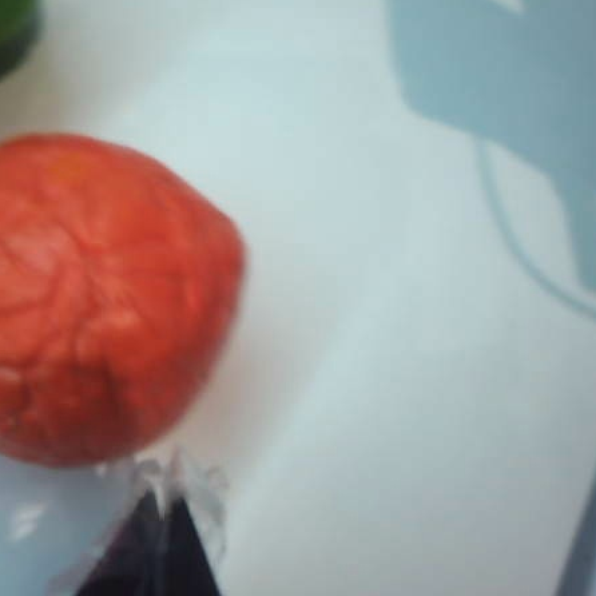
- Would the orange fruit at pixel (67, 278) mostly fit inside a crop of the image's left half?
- Yes
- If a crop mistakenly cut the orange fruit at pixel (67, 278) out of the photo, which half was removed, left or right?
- Left
